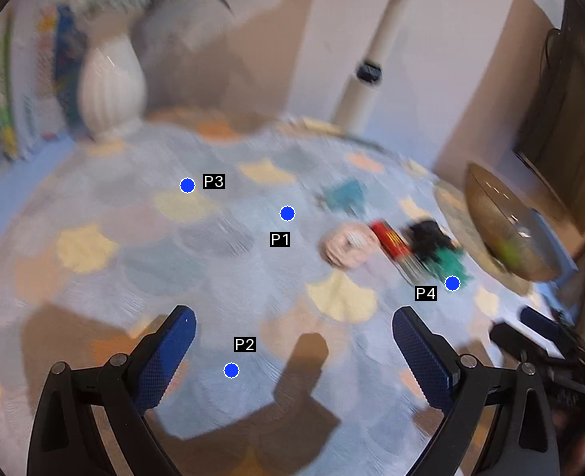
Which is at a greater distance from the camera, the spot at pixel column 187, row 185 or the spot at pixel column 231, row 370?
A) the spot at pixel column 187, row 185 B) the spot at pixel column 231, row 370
A) the spot at pixel column 187, row 185
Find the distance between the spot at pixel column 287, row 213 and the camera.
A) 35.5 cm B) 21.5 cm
B) 21.5 cm
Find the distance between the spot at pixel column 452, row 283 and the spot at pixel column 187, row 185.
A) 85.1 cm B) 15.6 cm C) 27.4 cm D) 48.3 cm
C) 27.4 cm
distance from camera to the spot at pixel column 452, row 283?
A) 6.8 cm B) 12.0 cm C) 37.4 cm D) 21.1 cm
D) 21.1 cm
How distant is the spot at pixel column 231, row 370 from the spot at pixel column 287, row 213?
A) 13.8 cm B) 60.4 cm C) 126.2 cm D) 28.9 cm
A) 13.8 cm
